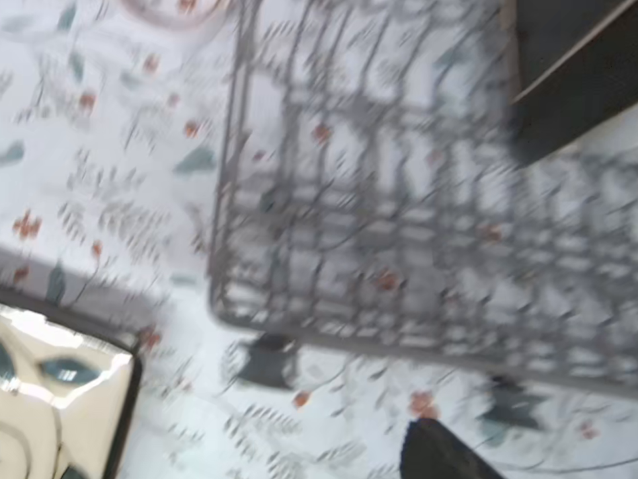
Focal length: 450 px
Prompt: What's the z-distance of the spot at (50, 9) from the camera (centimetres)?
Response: About 28.5 cm

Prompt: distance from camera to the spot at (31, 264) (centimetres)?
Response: About 25.5 cm

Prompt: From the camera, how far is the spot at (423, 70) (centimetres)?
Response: About 37.6 cm

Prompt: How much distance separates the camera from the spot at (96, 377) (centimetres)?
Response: About 22.4 cm

